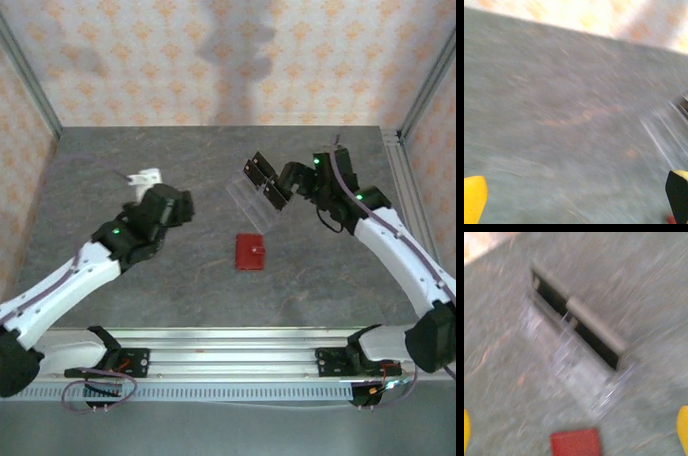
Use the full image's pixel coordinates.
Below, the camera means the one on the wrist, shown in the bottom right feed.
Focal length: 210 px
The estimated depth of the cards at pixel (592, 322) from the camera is 21.1 cm.
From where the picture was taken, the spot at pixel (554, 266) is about 40.1 cm away.
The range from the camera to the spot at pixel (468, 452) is 39.5 cm.
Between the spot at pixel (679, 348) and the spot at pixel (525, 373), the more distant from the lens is the spot at pixel (525, 373).
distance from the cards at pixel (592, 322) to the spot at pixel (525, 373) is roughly 21.4 cm
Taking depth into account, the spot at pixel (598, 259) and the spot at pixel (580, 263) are 3.5 cm apart.
